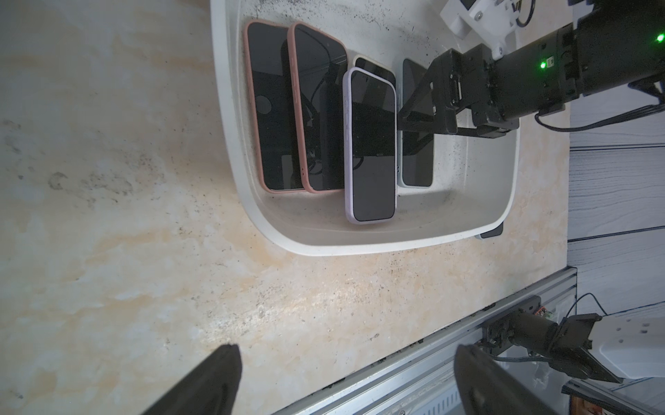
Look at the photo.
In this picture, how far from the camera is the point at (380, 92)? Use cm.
24.7 centimeters.
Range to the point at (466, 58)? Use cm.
I'd say 21.7 centimeters.
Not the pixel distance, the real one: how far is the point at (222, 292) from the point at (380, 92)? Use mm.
249 millimeters or so.
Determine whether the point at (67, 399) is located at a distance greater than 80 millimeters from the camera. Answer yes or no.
yes
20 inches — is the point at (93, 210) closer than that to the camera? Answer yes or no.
yes
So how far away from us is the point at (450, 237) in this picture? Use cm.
The camera is 25.3 centimeters from the point at (450, 237).
